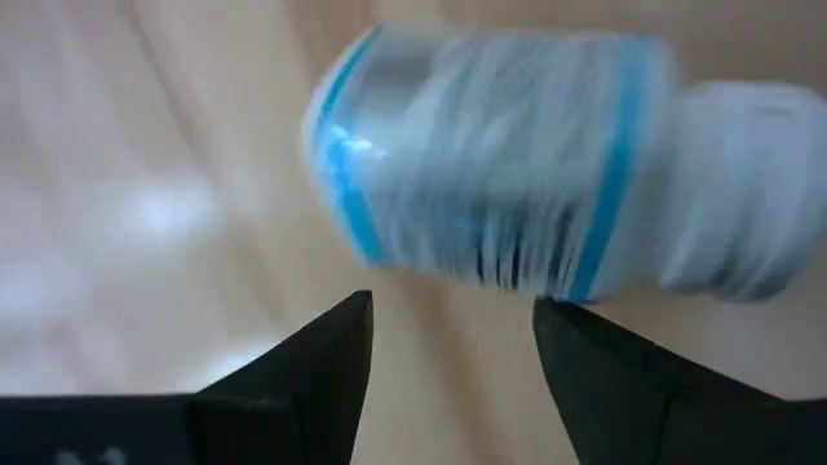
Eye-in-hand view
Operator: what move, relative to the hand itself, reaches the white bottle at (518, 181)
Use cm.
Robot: Right 1 centimeter, then up 4 centimeters, then back 2 centimeters.
